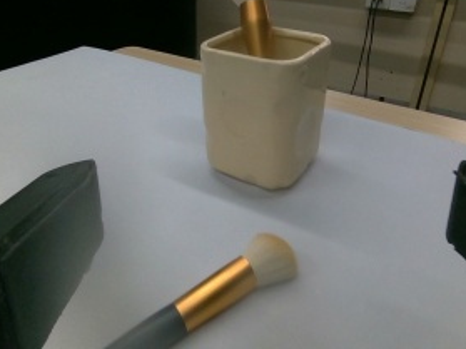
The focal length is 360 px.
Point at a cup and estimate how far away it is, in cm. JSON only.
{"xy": [263, 92], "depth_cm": 24.3}
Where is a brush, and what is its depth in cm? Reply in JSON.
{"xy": [264, 266], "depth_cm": 20.6}
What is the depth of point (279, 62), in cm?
23.0
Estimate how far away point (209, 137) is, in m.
0.292
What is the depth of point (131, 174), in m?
0.311
